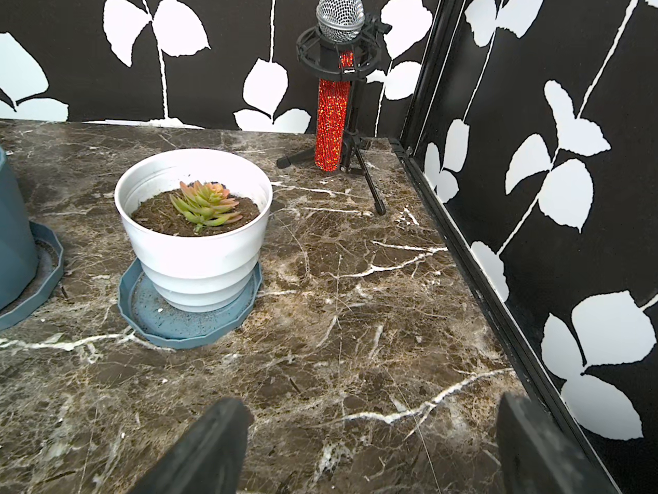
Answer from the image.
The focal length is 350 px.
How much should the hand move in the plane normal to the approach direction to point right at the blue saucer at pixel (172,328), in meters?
The gripper should go 0.19 m left and 0.16 m down.
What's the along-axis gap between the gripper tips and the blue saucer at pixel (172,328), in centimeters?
20 cm in the pointing direction.
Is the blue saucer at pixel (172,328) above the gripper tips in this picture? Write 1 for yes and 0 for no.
1.
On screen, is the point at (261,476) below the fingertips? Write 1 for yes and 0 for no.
1.
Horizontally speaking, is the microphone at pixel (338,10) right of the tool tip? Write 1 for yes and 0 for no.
0
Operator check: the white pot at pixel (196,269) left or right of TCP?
That's left.
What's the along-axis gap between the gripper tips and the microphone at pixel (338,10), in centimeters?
35 cm or so.
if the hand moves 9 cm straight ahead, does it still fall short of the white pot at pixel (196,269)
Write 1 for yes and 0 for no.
1
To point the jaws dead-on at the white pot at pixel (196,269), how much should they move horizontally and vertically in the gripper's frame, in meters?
In the tool frame, pointing the fingers straight at the white pot at pixel (196,269) calls for a shift of 0.15 m left and 0.09 m down.
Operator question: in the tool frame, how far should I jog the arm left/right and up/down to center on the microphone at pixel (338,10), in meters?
The in-plane displacement from the gripper axis to the microphone at pixel (338,10) amounts to 0.03 m left and 0.10 m up.
